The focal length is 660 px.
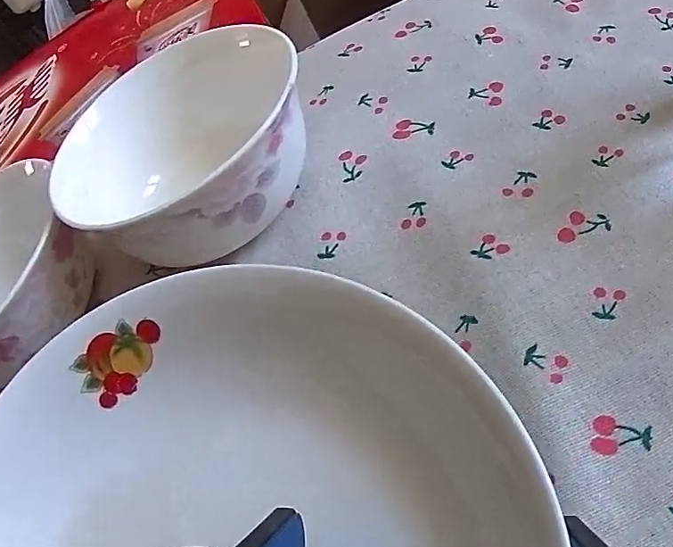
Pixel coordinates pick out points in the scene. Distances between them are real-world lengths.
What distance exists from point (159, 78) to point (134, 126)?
24 mm

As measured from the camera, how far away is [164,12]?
525 mm

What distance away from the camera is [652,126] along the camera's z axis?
22.8cm

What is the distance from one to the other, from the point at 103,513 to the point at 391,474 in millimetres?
85

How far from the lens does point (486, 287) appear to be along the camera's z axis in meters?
0.214

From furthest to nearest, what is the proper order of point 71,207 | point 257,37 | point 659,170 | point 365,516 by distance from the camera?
1. point 257,37
2. point 71,207
3. point 659,170
4. point 365,516

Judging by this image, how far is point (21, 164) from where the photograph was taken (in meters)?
0.291

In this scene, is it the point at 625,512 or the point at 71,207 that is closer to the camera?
the point at 625,512

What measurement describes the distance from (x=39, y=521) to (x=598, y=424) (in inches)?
6.34

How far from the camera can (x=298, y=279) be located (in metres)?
0.159

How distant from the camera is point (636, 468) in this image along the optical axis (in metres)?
0.162

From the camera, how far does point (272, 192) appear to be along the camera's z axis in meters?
0.246

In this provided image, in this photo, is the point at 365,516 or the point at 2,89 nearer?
the point at 365,516

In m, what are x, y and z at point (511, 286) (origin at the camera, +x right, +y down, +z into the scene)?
(0.056, 0.004, 0.211)

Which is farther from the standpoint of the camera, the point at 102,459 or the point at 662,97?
the point at 662,97

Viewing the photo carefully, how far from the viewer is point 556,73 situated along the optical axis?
263 mm

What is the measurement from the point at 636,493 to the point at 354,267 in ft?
0.414

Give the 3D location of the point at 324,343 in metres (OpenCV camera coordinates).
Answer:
(-0.003, 0.017, 0.160)

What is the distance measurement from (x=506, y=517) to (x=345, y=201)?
0.163 metres

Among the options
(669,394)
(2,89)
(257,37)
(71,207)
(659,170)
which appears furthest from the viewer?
(2,89)

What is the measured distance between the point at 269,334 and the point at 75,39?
0.539 meters

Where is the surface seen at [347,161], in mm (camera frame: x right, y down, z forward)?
(4, -47, 276)

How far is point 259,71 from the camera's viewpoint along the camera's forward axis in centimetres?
26.5
